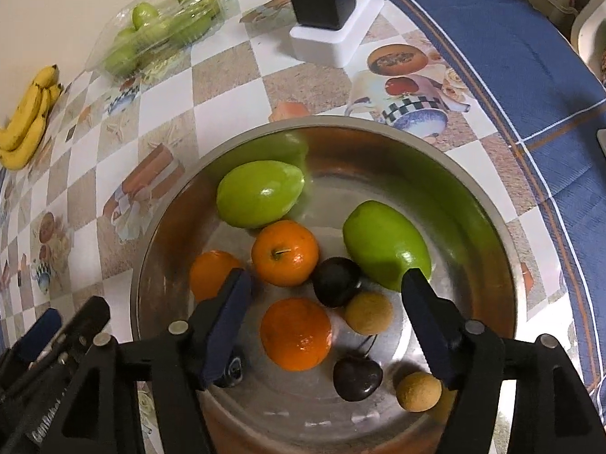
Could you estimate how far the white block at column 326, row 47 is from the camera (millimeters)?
188
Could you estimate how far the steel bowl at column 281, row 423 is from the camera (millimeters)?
134
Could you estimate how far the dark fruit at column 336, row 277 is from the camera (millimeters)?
137
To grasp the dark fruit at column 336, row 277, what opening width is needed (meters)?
0.03
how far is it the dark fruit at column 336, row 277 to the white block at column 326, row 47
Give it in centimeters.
16
